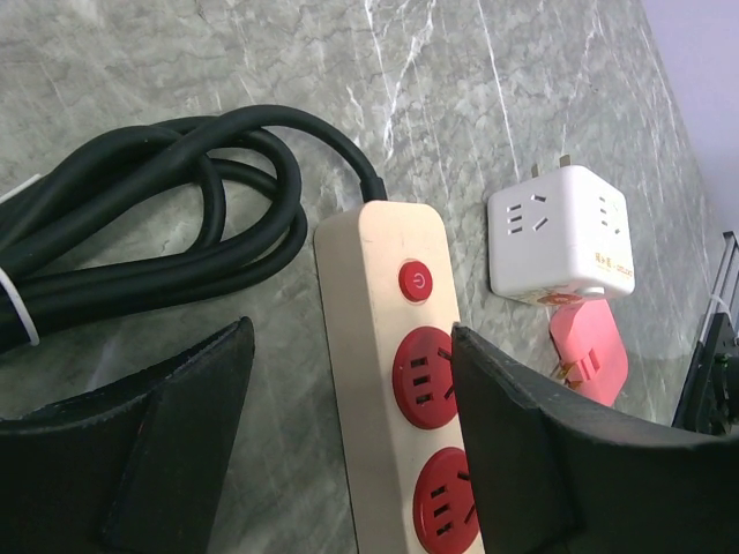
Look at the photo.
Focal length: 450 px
**Give me the depth of pixel (385, 224).
A: 13.5 inches
B: 6.5 inches
C: 9.3 inches**
B: 6.5 inches

**From pixel (641, 320), how far is pixel (194, 517)?
A: 15.0 inches
B: 25.5 inches
C: 43.4 inches**
A: 15.0 inches

**Guess how far pixel (641, 320) is from the lens.
A: 14.7 inches
B: 3.1 inches
C: 6.8 inches
D: 1.4 inches**
A: 14.7 inches

